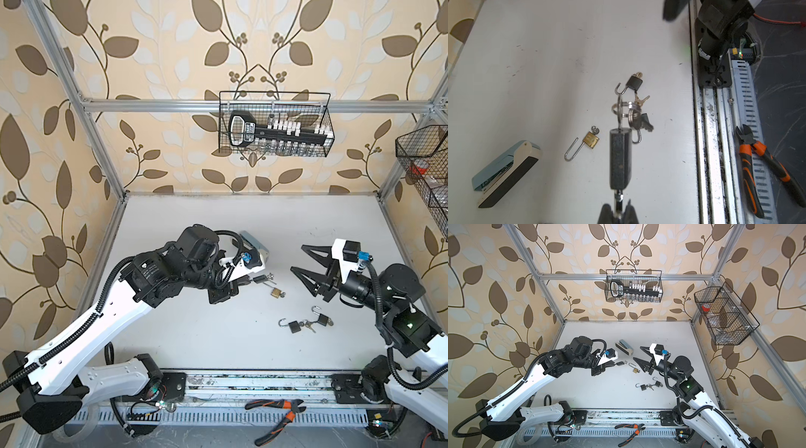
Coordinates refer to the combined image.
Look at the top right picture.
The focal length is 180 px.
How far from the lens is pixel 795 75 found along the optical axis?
42.0cm

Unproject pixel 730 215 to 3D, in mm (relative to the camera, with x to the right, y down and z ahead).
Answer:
(190, 178, 337)

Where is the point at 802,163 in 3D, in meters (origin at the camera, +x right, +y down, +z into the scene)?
(0.334, 0.092, 0.356)

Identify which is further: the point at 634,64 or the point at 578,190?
the point at 634,64

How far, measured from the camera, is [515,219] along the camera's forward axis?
1.200 feet

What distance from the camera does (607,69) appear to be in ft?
1.565

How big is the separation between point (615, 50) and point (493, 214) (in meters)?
0.464

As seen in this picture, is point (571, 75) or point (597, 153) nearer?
point (597, 153)

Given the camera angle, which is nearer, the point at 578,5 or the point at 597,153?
the point at 597,153

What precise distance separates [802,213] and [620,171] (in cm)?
41.4

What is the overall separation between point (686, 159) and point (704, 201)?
0.253ft

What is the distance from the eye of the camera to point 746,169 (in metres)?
0.342

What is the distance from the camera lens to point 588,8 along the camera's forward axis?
564 mm

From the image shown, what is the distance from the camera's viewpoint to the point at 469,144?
43.8 centimetres

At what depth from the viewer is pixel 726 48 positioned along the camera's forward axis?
411 millimetres

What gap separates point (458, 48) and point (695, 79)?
75.3 centimetres

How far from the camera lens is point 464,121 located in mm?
463
